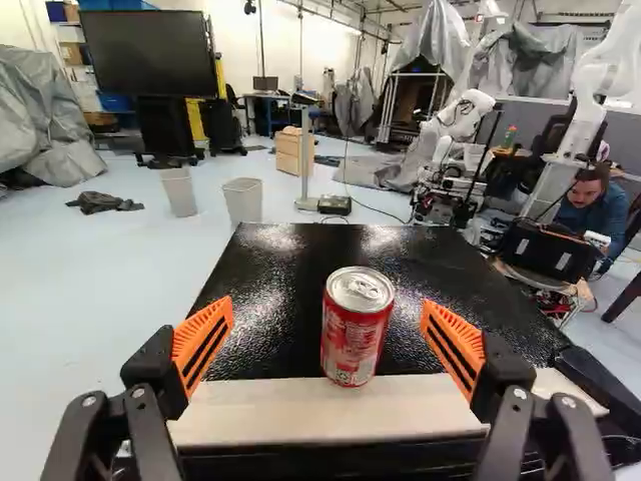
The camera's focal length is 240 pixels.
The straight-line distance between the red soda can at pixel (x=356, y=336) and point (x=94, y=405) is 0.15 m.
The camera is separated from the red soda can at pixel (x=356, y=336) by 0.19 m.
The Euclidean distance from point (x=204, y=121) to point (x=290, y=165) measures 2.16 m.
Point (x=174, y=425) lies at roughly 0.20 m from the camera.
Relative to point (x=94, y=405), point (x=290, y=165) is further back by 3.55 m.
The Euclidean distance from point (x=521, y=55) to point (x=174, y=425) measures 4.74 m.
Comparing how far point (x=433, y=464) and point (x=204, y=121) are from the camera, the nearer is point (x=433, y=464).
